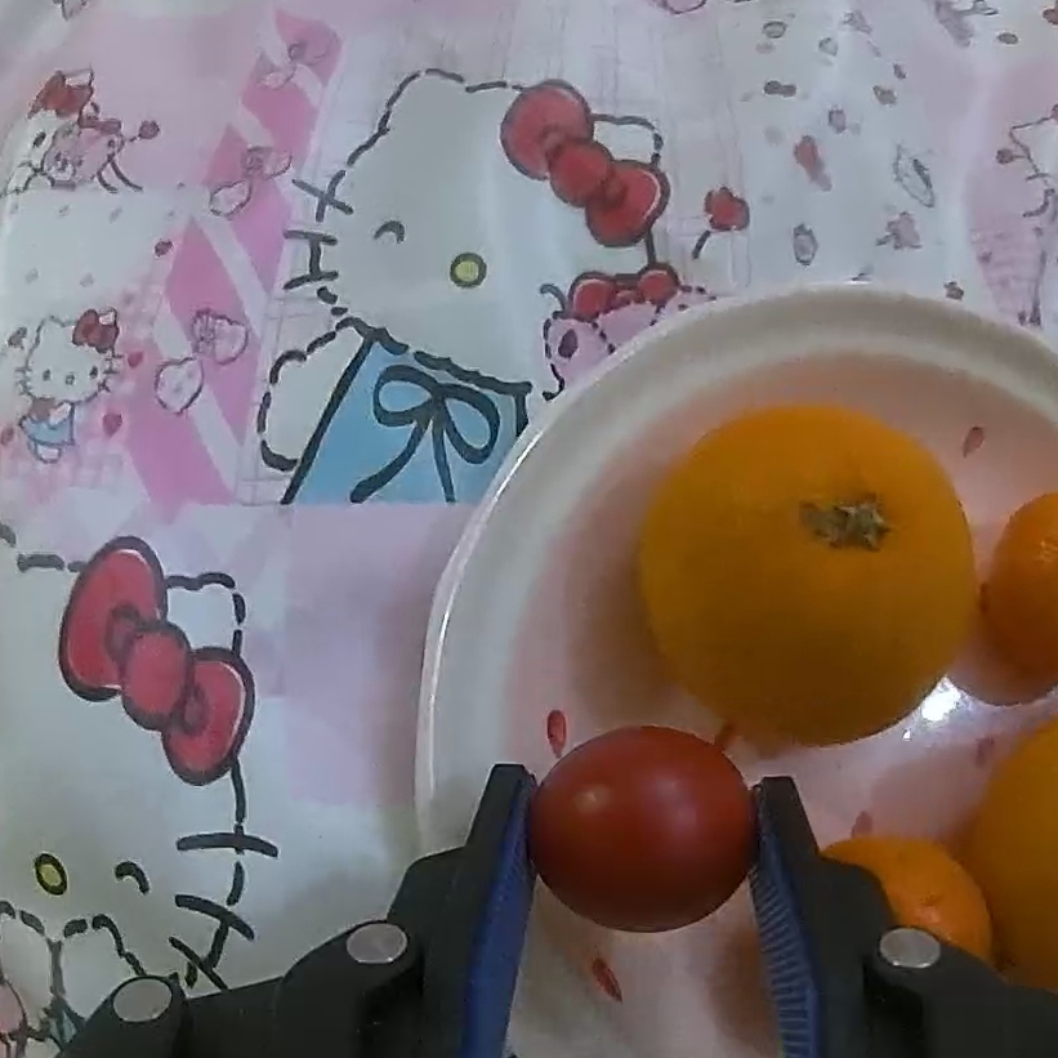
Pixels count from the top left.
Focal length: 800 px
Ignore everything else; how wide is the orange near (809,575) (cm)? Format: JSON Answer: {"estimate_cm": 5.9}
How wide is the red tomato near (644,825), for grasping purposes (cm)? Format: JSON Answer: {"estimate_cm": 3.2}
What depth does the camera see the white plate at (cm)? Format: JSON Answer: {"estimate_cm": 14.7}
